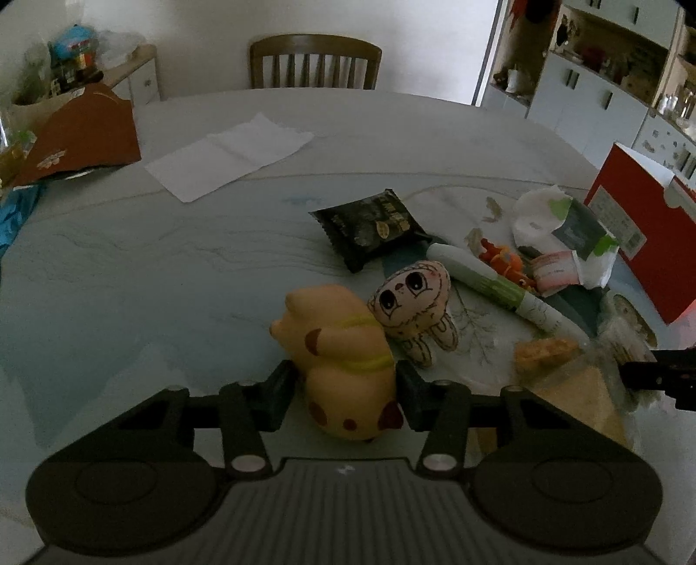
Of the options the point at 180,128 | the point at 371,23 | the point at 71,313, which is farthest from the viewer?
the point at 371,23

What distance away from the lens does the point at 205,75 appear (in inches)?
35.03

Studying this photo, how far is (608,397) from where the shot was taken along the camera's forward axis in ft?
0.49

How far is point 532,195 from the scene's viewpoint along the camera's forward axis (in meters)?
0.26

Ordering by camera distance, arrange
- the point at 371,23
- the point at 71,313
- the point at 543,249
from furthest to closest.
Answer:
the point at 371,23
the point at 543,249
the point at 71,313

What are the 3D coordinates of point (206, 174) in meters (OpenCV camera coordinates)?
(-0.136, -0.115, 0.288)

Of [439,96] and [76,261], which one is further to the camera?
[439,96]

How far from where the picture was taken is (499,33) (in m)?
1.97

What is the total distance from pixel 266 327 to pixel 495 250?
182 mm

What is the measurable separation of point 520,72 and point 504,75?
0.18 m

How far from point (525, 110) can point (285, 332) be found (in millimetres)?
2892

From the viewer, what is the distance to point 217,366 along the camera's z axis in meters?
0.17

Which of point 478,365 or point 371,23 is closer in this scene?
point 478,365

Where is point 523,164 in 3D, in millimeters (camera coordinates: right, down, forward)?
(259, -182, 396)

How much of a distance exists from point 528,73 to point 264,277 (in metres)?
3.15

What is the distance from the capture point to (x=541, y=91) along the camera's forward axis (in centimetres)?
184.3

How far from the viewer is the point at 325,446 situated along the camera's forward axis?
0.15 m

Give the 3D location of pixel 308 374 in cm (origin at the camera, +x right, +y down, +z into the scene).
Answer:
(-1.6, 3.6, 13.6)

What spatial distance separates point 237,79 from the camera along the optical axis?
94.1 cm

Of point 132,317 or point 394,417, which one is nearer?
point 394,417

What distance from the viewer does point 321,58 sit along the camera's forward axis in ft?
3.09

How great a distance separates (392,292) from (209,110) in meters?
0.41

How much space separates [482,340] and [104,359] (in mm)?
243
